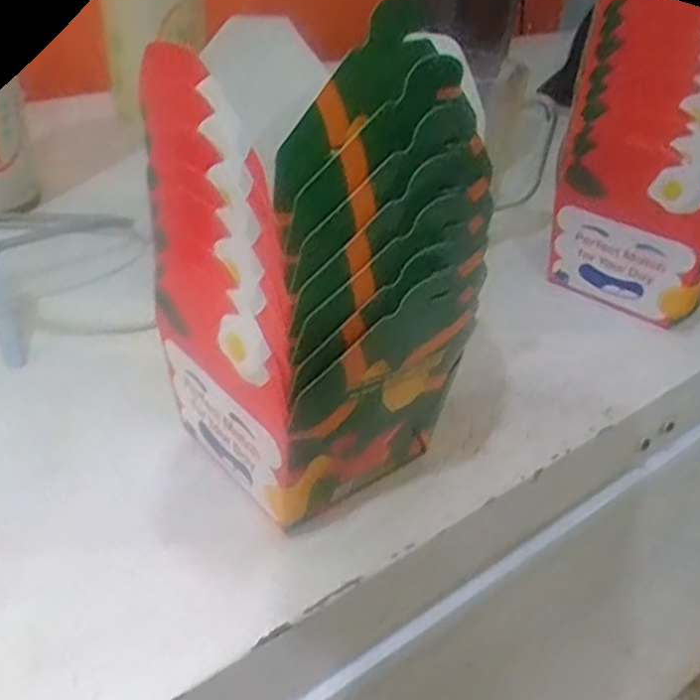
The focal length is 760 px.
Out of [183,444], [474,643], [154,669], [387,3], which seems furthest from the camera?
[474,643]

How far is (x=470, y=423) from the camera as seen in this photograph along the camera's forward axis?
0.409 m

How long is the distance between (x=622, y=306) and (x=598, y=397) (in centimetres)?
9.7

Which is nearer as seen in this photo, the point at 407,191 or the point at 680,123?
the point at 407,191

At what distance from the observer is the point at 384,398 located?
31.0 cm

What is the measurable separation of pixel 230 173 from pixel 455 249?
8.9 cm

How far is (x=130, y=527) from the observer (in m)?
0.333

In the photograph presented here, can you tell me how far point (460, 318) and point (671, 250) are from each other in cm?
24.1

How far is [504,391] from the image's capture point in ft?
1.429

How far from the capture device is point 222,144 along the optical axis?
0.249 m

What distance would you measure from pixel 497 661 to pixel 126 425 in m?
0.869

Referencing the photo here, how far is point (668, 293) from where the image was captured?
0.497 m

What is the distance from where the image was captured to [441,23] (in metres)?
0.617

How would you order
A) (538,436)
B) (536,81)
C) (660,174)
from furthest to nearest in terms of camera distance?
(536,81) > (660,174) > (538,436)

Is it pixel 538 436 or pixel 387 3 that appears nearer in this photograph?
pixel 387 3

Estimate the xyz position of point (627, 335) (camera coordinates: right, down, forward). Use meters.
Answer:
(0.188, -0.010, 0.518)

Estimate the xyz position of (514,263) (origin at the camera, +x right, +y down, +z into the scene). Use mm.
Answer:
(120, -63, 554)

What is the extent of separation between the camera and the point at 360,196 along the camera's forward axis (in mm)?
254

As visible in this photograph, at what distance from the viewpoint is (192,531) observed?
33.7cm

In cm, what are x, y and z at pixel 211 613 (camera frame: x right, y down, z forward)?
(-5.6, 10.6, 30.3)

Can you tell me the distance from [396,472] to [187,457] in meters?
0.102

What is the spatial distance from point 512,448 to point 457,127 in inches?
7.71

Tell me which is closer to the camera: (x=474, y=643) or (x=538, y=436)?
(x=538, y=436)
